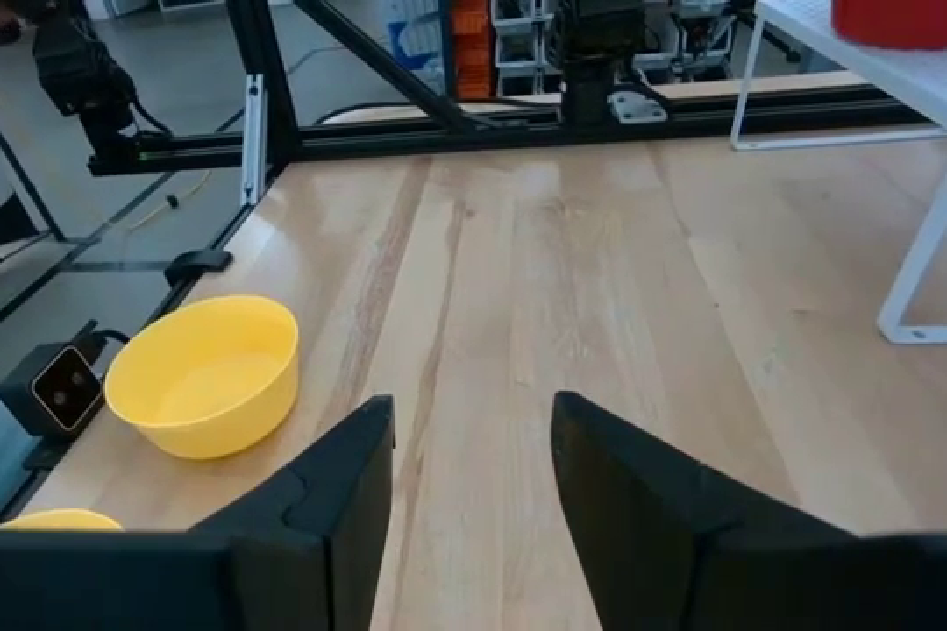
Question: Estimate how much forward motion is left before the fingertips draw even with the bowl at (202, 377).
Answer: Around 0.259 meters

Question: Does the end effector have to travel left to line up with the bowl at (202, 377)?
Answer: Yes

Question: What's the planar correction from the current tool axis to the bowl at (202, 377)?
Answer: Left: 0.157 meters, down: 0.121 meters

